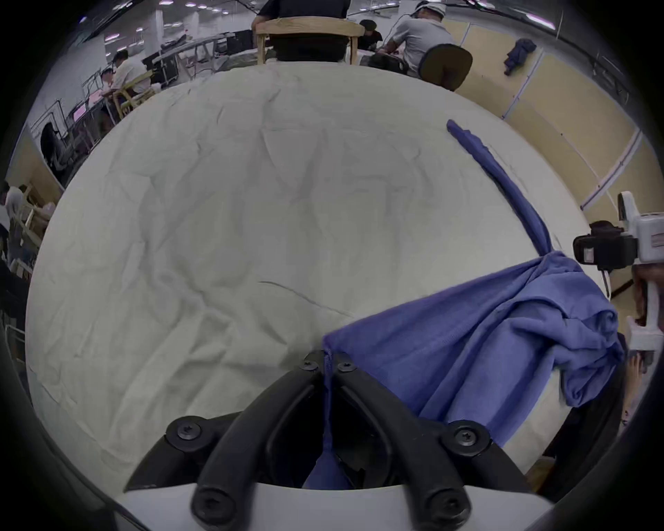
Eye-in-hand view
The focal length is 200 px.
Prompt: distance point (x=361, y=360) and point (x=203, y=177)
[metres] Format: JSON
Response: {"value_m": 0.203}

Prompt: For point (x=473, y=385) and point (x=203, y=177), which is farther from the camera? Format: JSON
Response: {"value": "point (x=203, y=177)"}

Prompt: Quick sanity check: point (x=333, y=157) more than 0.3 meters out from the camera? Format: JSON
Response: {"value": false}

